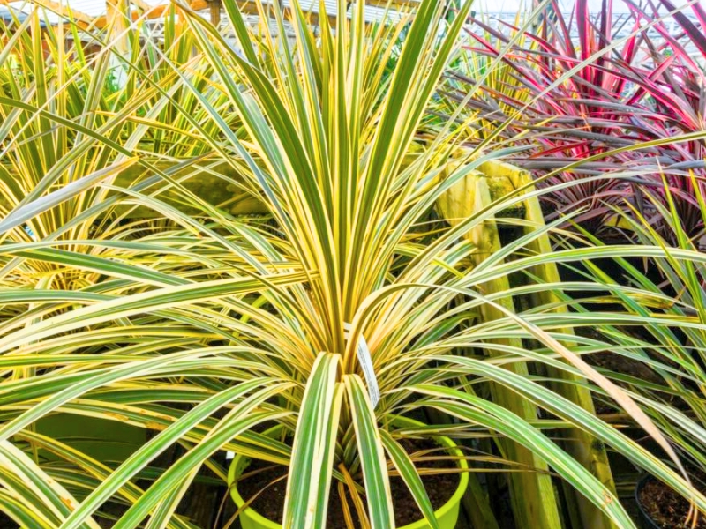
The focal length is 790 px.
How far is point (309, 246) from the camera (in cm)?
115.8
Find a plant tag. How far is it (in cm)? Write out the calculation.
Location: (365, 366)
Edge pixels: (349, 324), (377, 405)
Span in the image = sqrt((377 - 349)^2 + (405 - 324)^2) = 86 px
Real span: about 9.8 cm
Distance = focal length * real span / span in the image = 790 * 9.8 / 86 = 90.0 cm
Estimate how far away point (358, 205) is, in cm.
113.7
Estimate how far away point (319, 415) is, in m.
0.952
